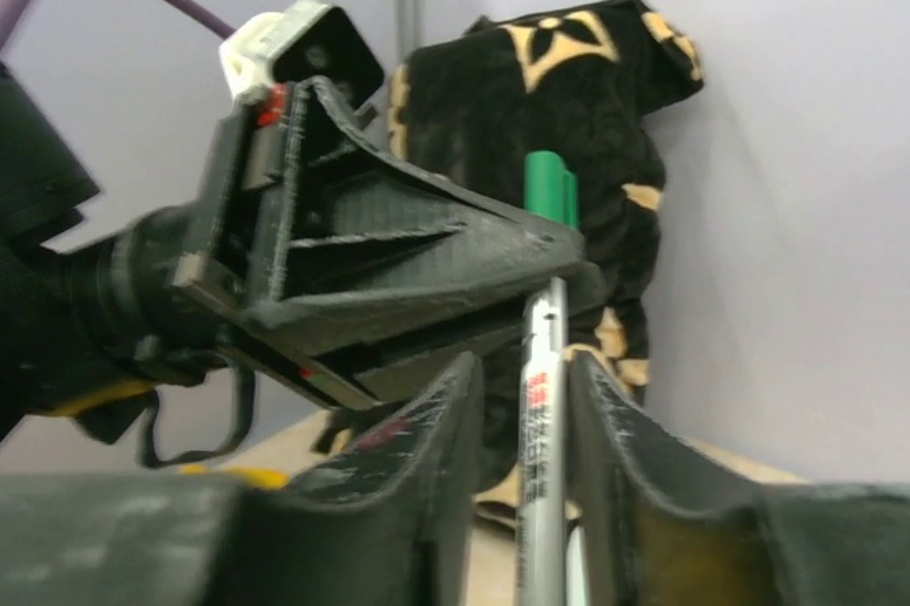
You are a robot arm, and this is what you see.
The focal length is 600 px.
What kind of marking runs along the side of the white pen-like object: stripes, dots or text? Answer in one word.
Text
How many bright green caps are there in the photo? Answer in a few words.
Just one
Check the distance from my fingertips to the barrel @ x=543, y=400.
15 millimeters.
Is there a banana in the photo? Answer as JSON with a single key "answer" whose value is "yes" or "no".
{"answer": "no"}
